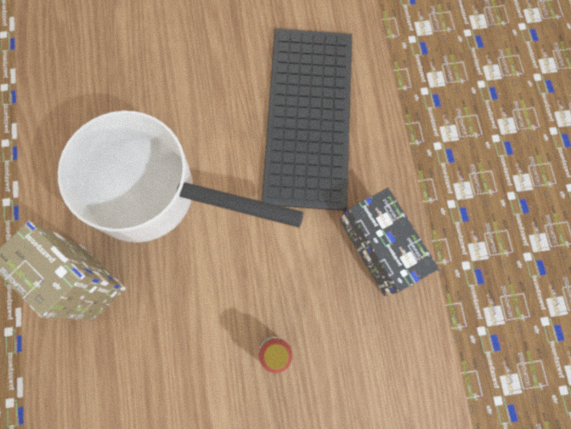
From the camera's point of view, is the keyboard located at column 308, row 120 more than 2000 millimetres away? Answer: Nope.
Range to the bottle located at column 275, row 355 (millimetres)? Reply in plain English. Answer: Depth: 584 millimetres.
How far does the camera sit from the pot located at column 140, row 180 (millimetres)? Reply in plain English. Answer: It's 727 millimetres away.
